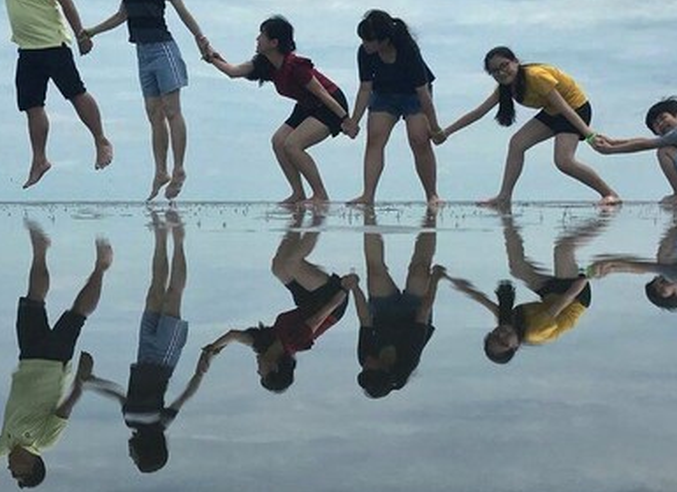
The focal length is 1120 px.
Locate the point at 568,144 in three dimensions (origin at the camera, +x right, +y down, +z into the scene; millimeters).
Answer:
(3048, -1357, 15341)

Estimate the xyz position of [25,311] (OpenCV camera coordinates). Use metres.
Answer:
(-1.40, 0.30, 4.95)

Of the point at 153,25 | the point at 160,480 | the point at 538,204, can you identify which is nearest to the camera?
the point at 160,480

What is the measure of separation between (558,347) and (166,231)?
7293 millimetres

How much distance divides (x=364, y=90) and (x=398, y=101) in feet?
1.53

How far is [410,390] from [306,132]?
38.2 feet

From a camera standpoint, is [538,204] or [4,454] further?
[538,204]

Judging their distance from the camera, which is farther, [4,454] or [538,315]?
[538,315]

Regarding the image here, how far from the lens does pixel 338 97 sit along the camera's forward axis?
1472 centimetres

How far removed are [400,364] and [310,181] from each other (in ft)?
39.4

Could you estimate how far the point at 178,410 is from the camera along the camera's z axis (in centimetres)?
294

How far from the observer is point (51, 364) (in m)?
3.59

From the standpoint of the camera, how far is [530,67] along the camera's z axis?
1486 cm

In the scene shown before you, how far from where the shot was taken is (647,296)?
571 cm

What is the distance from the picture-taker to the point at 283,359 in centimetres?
371

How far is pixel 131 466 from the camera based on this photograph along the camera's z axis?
240cm

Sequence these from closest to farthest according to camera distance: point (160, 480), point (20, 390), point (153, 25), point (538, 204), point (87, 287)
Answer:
point (160, 480) < point (20, 390) < point (87, 287) < point (153, 25) < point (538, 204)

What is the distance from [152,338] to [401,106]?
35.9 feet

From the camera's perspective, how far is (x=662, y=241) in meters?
10.1

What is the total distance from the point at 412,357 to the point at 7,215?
556 inches

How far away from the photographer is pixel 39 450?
252cm

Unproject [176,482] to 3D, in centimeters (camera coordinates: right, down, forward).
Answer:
(-33, 48, 229)

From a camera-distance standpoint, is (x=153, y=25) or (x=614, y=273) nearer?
(x=614, y=273)
